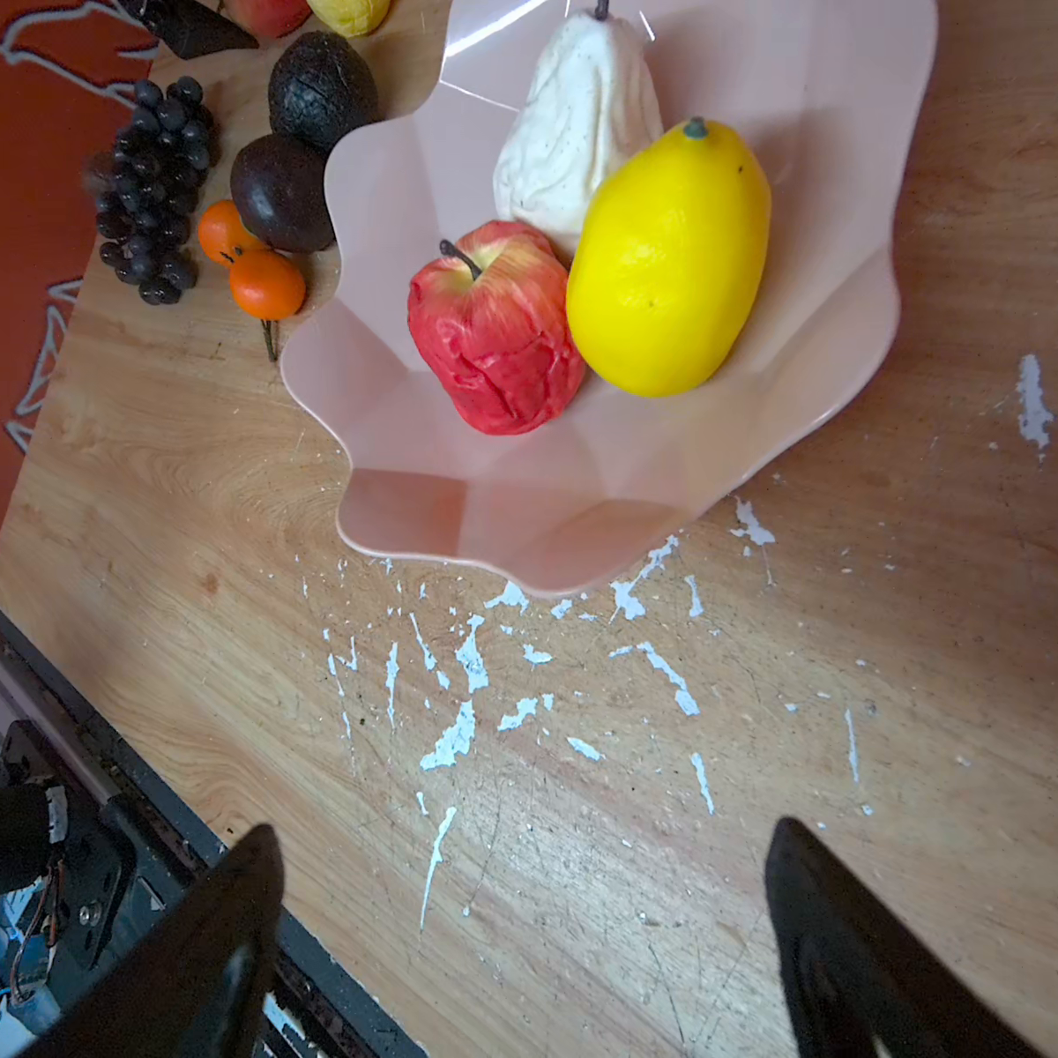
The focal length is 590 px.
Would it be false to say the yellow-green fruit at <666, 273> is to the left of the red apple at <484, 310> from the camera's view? yes
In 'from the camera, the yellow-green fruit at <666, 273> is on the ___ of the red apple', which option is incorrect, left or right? left
